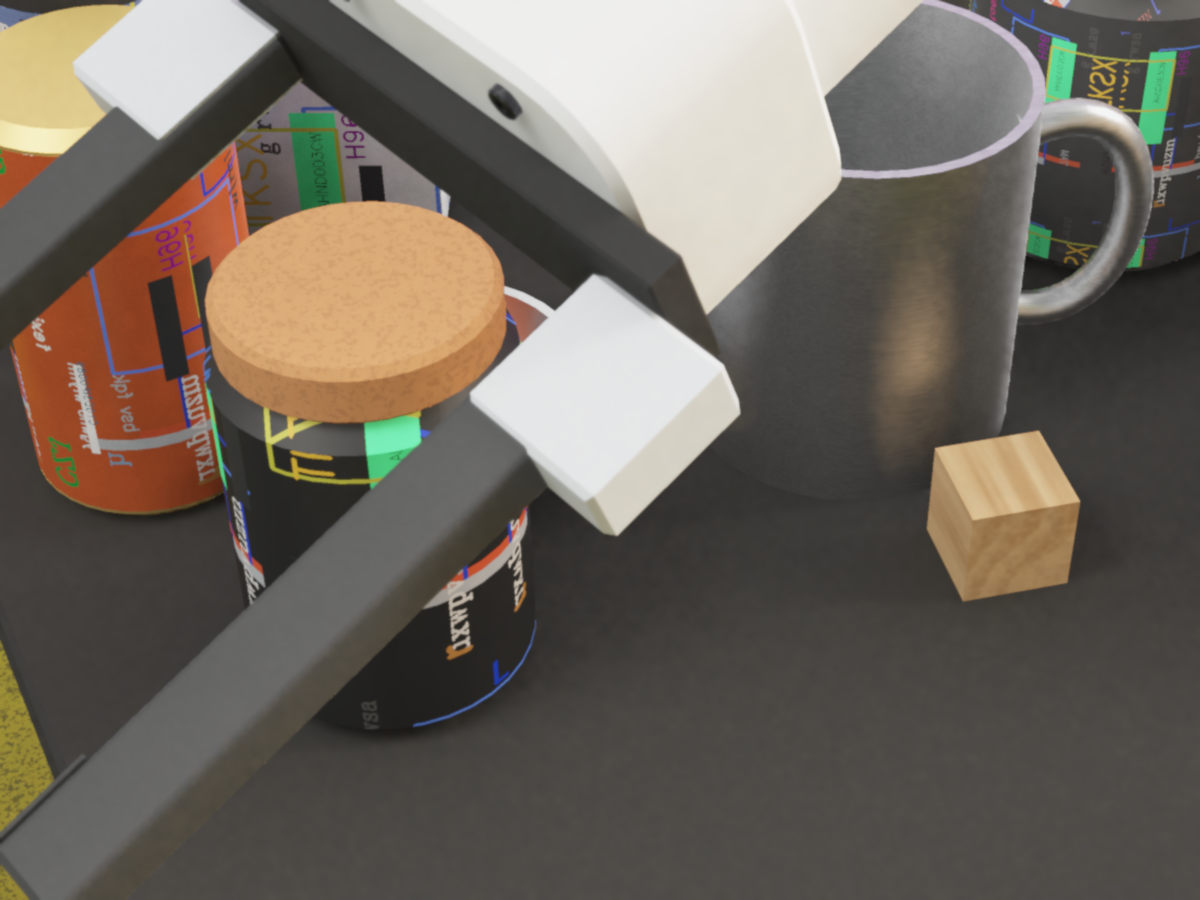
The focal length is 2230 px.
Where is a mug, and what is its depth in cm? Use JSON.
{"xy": [913, 265], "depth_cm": 54.9}
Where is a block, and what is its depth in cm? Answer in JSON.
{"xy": [1002, 515], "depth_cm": 55.1}
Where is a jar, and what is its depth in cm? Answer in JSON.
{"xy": [343, 405], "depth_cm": 47.0}
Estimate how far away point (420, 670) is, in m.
0.520
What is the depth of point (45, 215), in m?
0.308
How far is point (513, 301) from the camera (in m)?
0.633
